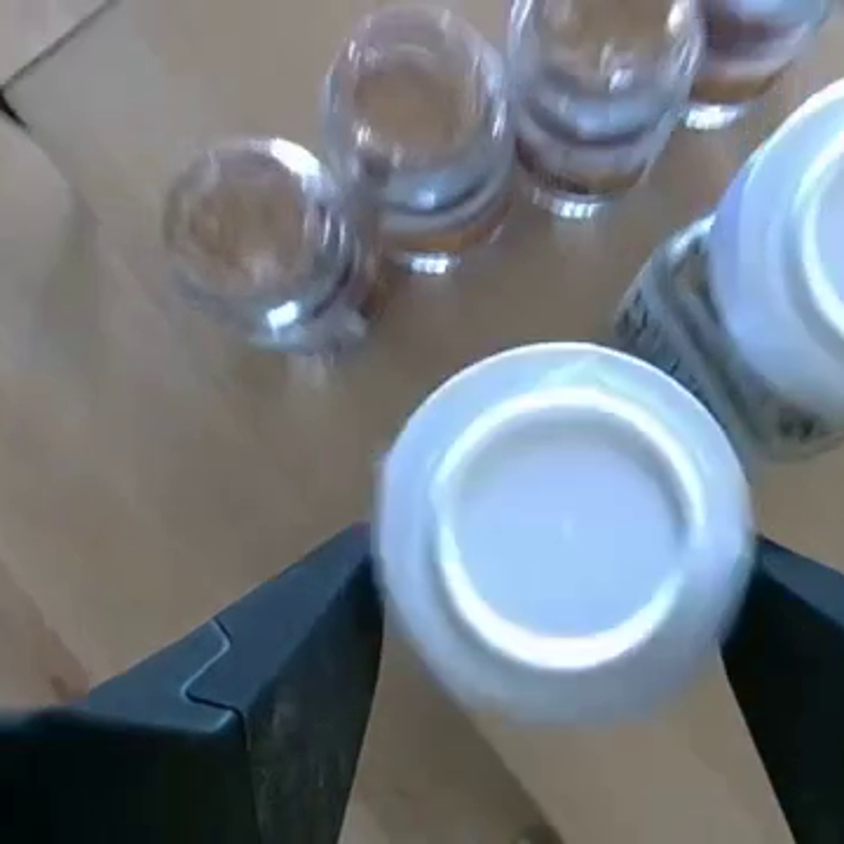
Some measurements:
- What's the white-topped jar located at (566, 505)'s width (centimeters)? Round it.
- 4 centimeters.
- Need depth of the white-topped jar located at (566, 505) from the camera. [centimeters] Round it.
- 8 centimeters.
